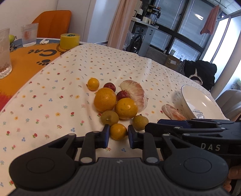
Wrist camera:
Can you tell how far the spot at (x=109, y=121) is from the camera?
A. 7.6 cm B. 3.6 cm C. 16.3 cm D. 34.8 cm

C. 16.3 cm

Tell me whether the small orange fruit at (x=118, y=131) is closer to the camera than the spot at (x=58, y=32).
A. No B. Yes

B. Yes

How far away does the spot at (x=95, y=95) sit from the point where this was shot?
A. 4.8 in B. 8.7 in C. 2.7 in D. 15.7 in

B. 8.7 in

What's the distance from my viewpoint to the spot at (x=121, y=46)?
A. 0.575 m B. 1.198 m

B. 1.198 m

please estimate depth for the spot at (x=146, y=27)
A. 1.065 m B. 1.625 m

B. 1.625 m

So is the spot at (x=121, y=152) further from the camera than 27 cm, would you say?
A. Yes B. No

B. No

